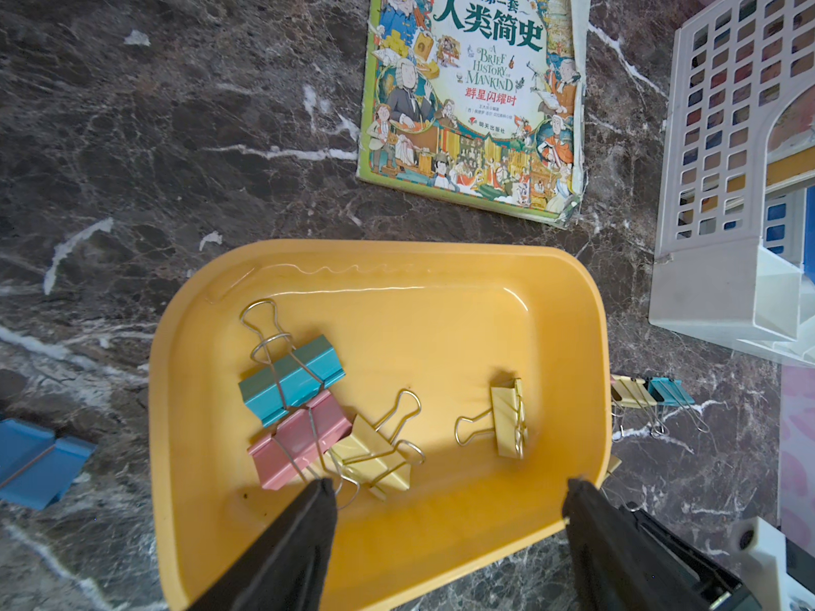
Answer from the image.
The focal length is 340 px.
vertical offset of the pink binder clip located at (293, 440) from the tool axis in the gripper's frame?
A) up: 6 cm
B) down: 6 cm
B

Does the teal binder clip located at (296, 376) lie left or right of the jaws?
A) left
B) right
A

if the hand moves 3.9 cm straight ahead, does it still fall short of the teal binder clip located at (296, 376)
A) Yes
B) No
A

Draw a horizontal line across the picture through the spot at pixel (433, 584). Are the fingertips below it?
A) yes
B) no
B

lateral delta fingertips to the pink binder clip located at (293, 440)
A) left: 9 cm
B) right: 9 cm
A

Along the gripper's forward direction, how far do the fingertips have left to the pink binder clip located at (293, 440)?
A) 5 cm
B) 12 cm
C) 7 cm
C

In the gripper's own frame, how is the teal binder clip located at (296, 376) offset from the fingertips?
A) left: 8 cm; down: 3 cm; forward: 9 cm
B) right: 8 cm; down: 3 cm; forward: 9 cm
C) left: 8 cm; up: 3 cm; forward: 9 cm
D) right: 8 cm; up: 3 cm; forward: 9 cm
A

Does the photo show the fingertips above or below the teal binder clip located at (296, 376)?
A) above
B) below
B

